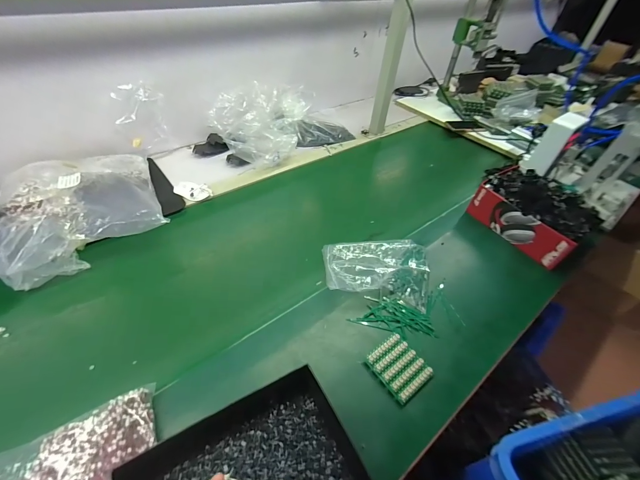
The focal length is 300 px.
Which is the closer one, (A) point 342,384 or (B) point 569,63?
(A) point 342,384

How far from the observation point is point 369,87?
1.30 metres

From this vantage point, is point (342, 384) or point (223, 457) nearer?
point (223, 457)

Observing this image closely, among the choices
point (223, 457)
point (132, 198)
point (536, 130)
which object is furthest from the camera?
point (536, 130)

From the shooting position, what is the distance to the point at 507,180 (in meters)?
0.72

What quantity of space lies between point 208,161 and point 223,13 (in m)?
0.41

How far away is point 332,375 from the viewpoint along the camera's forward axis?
18.65 inches

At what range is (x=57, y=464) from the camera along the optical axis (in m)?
0.33

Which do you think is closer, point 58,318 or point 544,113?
point 58,318

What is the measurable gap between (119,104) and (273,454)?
0.81 meters

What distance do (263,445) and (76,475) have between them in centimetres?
20.3

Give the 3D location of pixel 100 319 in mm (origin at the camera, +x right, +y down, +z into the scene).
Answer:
(-402, 147, 550)

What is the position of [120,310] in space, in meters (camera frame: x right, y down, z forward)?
(-0.377, 0.135, 0.569)

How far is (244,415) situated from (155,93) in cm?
82.4

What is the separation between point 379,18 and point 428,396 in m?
1.28

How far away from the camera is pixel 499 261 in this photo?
2.410 feet

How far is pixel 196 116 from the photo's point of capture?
0.93 meters

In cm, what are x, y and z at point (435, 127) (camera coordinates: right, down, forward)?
(47.1, -45.3, 120.3)

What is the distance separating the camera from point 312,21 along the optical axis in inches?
38.97

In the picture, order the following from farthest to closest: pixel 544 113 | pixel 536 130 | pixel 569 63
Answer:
pixel 569 63
pixel 544 113
pixel 536 130

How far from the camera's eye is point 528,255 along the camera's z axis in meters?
0.70

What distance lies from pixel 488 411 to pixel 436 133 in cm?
97.1

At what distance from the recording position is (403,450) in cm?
41.6
